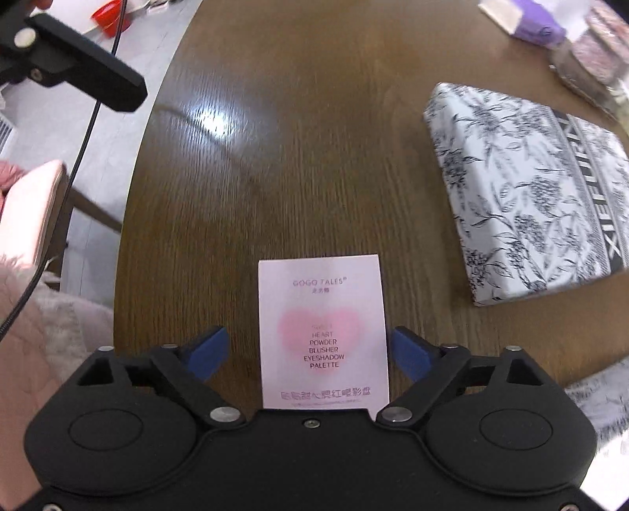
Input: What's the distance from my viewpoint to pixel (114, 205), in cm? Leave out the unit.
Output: 98.5
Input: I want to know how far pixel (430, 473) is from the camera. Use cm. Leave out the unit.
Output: 3.7
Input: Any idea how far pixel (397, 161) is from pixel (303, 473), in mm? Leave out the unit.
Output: 196
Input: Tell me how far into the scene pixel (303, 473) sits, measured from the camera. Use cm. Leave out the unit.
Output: 3.9
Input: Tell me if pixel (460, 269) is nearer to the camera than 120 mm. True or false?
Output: False.
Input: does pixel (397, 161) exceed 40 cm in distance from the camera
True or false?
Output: False.
